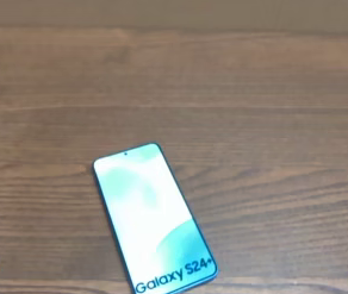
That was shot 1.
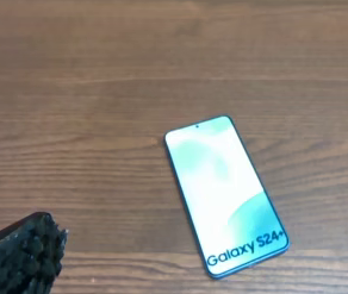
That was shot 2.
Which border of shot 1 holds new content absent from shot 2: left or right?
right
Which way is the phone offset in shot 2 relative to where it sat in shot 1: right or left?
right
